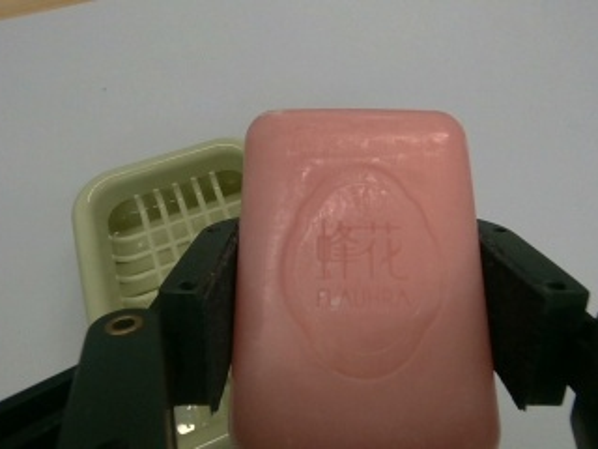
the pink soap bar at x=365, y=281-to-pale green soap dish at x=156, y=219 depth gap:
11.6 cm.
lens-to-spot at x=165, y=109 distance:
23.8 cm.
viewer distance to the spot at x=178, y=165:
18.3 cm.
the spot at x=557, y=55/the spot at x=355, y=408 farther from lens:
The spot at x=557, y=55.
